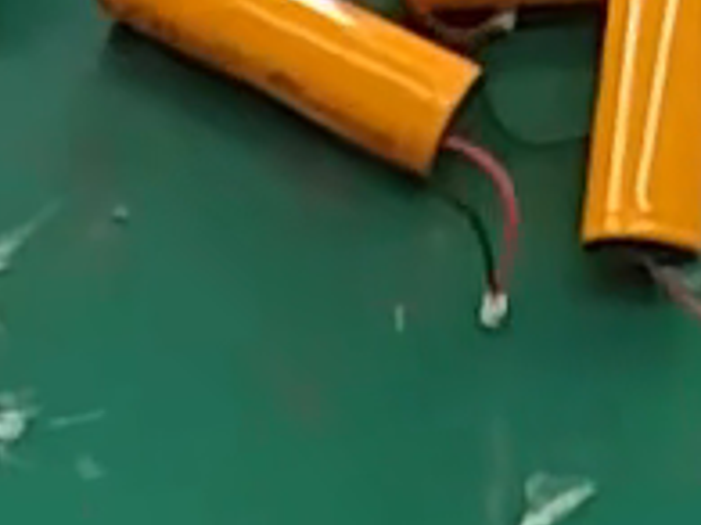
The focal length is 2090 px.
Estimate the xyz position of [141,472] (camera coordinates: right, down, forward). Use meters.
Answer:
(-0.036, 0.036, 0.357)

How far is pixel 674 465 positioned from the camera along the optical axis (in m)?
0.362

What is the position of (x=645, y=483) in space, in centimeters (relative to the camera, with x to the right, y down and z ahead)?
(5.1, 3.8, 36.1)

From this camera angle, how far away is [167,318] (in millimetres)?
373

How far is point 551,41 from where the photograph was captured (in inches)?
16.11

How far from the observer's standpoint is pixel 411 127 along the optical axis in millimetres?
379

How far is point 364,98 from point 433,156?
1.6 centimetres

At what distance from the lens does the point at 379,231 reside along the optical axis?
0.382m

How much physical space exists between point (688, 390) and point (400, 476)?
54mm

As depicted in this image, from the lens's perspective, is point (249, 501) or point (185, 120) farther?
point (185, 120)

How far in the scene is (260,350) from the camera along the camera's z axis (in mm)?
371

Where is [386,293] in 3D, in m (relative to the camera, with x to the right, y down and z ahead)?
(0.006, 0.006, 0.376)

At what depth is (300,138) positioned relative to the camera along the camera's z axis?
38.8 cm

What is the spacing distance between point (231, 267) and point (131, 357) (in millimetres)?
26

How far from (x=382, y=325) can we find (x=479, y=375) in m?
0.020

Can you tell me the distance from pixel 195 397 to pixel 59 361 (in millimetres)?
25

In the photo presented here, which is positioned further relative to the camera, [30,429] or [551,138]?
[551,138]

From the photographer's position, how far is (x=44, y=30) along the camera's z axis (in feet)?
1.316

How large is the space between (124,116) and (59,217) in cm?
2.5

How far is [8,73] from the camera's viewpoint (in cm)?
39.4
